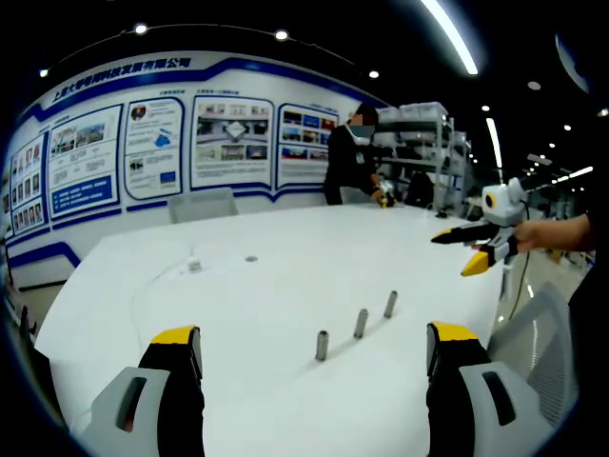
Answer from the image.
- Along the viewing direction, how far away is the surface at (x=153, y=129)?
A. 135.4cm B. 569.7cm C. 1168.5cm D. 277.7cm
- A
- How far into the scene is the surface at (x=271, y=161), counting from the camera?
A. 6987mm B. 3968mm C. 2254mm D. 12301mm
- C
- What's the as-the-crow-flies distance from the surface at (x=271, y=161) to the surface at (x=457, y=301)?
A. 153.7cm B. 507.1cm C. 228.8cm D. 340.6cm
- C
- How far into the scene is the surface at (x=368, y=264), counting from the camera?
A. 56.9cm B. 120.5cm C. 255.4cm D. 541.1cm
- A
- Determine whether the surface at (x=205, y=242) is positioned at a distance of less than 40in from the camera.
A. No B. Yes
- B
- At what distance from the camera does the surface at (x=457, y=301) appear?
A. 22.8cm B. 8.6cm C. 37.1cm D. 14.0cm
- C
